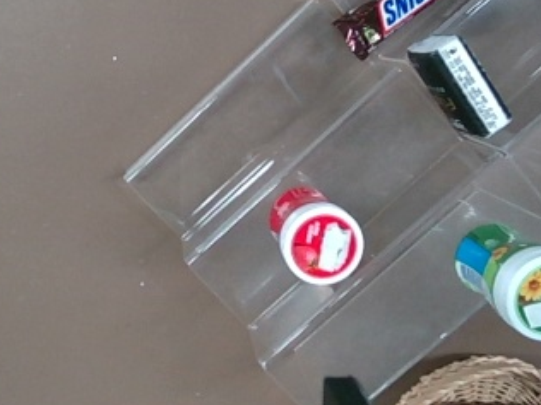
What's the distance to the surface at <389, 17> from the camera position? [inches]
20.3 inches

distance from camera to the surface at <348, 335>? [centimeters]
56.6 centimeters

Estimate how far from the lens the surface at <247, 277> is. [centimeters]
61.2 centimeters

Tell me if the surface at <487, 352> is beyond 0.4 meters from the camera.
yes

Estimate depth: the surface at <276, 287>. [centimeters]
60.9 centimeters

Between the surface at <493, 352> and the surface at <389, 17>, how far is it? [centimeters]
34.1 centimeters

